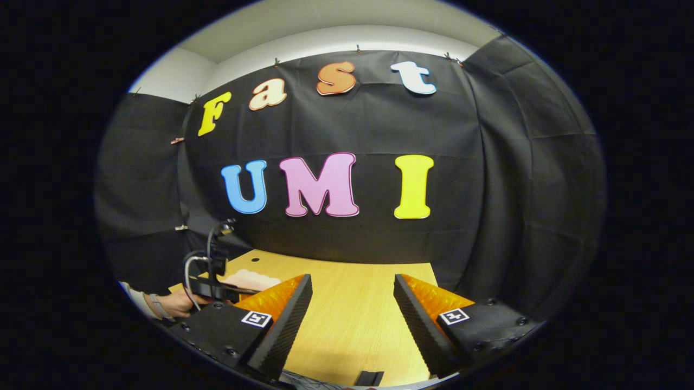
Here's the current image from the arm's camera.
3D distance between the point at x=243, y=102 and the point at x=388, y=231: 114.8 cm
the point at x=436, y=273 distance from the point at x=349, y=239: 53.9 cm
range to the point at x=388, y=231: 77.3 cm
additional distance the point at x=229, y=244 beyond the point at x=252, y=175: 17.1 cm
the point at x=349, y=239 z-depth: 81.8 cm
the point at x=451, y=121 camera distance: 62.0 cm
lens-to-point at x=243, y=102 distance: 72.2 cm
